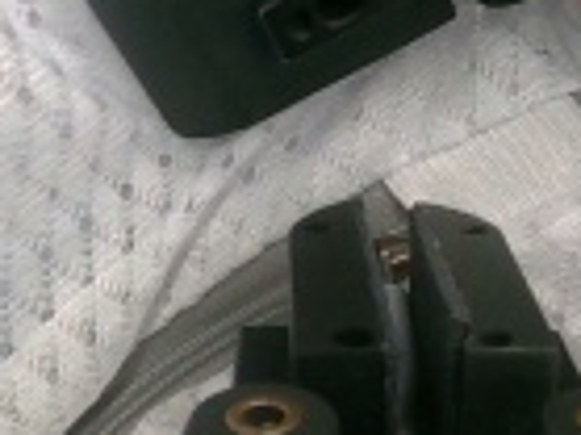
Pixel 252,257 is how far from the camera?
(A) 14.2 centimetres
(B) 9.5 centimetres
(C) 21.3 centimetres
(D) 6.4 centimetres
Answer:
(A) 14.2 centimetres
How far from pixel 340,273 is pixel 537,378?
(A) 4.7 centimetres
(B) 2.6 centimetres
Answer:
(B) 2.6 centimetres
Determine whether pixel 440,211 is positioned farther from the camera than pixel 545,407.
(A) No
(B) Yes
Answer:
(B) Yes
Seen from the camera, which is farther off, pixel 257,190 or pixel 340,273?
(A) pixel 257,190
(B) pixel 340,273
Answer:
(A) pixel 257,190
How far into the scene is pixel 537,378, counting from the camera?
(A) 8.0 centimetres
(B) 3.6 centimetres
(C) 17.6 centimetres
Answer:
(A) 8.0 centimetres
What's the 3D distance pixel 440,211 to pixel 545,407?
(A) 4.3 centimetres
(B) 8.0 centimetres
Answer:
(A) 4.3 centimetres
Estimate the distance from the camera to pixel 528,424.
(A) 17.2 centimetres
(B) 8.1 centimetres
Answer:
(B) 8.1 centimetres
Length of the straight line joining pixel 252,257 and pixel 528,424?
(A) 14.1 centimetres
(B) 28.8 centimetres
(C) 6.9 centimetres
Answer:
(C) 6.9 centimetres
